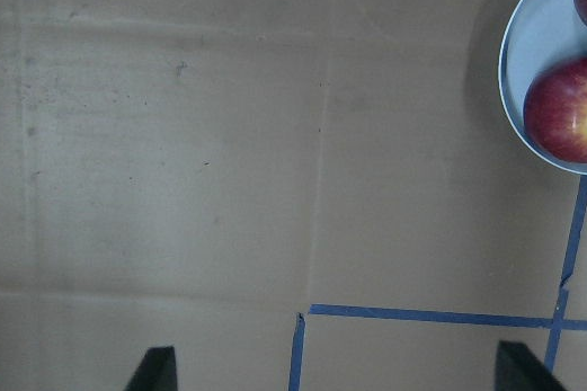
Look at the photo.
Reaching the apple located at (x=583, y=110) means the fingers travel 19.1 centimetres to the right, 7.9 centimetres up and 21.5 centimetres forward.
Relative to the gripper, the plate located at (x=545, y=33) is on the right.
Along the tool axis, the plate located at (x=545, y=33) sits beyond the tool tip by 27.4 centimetres.
